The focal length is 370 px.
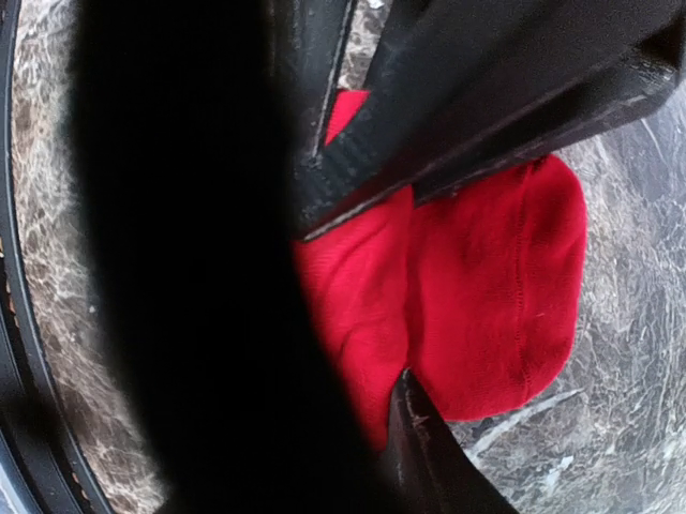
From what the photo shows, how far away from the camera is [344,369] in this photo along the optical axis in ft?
0.239

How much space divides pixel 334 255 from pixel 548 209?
0.060 meters

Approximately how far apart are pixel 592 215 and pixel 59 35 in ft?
0.661

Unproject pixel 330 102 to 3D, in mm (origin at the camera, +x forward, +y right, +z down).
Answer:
(62, 0, -28)

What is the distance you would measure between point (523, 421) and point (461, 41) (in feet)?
0.388

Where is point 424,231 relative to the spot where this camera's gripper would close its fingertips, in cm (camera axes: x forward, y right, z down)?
(1.0, 2.2, -3.7)

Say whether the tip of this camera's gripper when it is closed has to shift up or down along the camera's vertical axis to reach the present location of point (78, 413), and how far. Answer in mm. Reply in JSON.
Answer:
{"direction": "down", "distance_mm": 25}

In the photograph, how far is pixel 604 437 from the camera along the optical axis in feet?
0.349

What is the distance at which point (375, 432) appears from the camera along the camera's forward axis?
0.247ft

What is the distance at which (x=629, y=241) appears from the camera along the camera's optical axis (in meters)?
0.102

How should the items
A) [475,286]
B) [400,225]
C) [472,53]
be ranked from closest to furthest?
1. [472,53]
2. [400,225]
3. [475,286]

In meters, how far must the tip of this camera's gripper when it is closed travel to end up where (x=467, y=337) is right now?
0.038

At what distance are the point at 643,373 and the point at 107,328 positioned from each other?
0.646ft

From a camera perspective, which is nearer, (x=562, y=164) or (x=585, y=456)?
(x=562, y=164)

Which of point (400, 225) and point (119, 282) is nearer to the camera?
point (400, 225)

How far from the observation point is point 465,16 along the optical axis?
3.0 cm

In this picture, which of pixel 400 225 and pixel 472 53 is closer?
pixel 472 53

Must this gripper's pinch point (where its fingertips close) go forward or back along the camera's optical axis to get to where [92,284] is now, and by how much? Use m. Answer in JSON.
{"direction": "forward", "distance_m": 0.018}

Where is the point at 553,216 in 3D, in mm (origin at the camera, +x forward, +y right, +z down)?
(85, 59, -11)

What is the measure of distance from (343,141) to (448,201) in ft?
0.147

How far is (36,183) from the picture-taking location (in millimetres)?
96

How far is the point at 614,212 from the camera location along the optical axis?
0.102 metres

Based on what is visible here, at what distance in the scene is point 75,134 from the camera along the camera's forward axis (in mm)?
96

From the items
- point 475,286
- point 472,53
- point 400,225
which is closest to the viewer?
point 472,53

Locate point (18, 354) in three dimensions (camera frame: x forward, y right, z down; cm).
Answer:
(9.9, -11.7, 3.6)

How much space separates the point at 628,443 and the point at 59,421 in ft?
0.748

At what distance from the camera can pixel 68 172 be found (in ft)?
0.317
